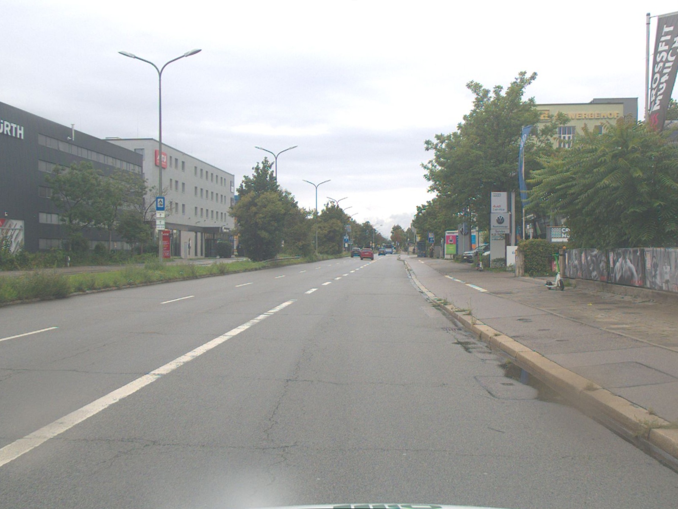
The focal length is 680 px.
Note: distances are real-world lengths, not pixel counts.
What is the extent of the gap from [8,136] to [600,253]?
4970 cm

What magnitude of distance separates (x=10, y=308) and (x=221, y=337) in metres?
7.39

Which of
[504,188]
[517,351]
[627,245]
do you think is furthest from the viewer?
[504,188]

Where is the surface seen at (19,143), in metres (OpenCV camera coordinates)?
(-26.32, -8.76, 56.87)

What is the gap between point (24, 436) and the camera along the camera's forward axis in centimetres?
602

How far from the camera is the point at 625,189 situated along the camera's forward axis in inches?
690

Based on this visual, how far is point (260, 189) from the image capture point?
184ft

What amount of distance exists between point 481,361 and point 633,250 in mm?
9910

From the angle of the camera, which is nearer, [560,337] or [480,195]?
[560,337]

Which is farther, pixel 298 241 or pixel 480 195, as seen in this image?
pixel 298 241

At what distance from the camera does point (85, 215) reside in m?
60.0

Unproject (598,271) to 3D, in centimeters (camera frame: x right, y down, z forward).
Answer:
(803, 49, 2105)

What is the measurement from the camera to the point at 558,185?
21.7m

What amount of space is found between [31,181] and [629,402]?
60.1m

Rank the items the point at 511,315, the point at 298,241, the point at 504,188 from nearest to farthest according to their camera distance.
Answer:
the point at 511,315 → the point at 504,188 → the point at 298,241

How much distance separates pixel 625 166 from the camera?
17832mm

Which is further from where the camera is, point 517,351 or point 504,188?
point 504,188

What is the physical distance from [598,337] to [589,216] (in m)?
9.87

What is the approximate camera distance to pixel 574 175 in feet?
67.8

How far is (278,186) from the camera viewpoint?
5656 centimetres

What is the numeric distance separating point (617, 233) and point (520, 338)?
827cm

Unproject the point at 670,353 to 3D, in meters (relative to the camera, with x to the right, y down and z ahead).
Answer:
(4.67, 1.32, 9.57)

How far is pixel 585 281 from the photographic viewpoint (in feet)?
74.1
